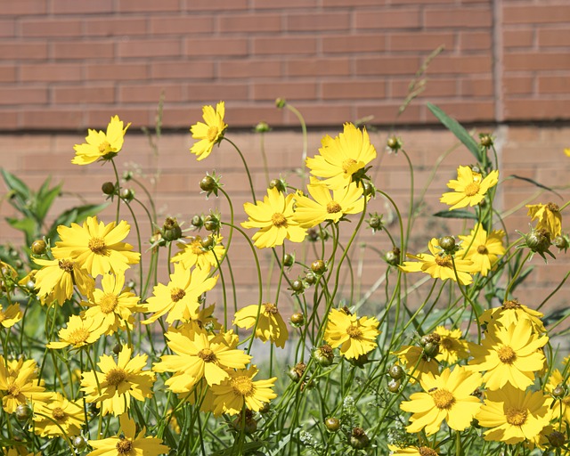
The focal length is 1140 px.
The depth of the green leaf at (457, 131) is 103 centimetres.
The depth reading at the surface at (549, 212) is 81 centimetres.
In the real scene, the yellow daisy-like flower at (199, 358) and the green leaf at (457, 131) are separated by 42 centimetres, point to point.
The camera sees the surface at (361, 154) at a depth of 76 centimetres.
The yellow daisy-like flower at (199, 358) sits 71 centimetres from the camera.
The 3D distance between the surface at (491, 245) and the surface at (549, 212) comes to 6 centimetres.
